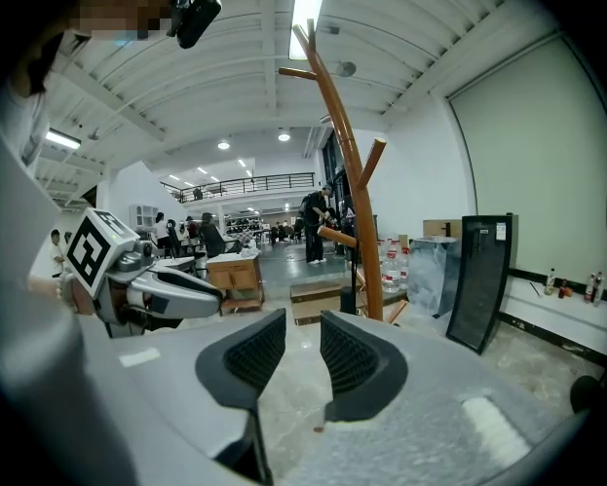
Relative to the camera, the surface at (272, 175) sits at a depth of 20 feet.
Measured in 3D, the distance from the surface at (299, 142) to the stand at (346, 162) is 21 feet.
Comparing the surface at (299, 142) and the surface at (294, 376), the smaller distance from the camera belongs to the surface at (294, 376).
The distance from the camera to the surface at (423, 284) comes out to 4 feet.
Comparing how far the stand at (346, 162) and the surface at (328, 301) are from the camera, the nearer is the stand at (346, 162).
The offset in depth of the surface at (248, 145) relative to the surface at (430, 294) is 13 feet.
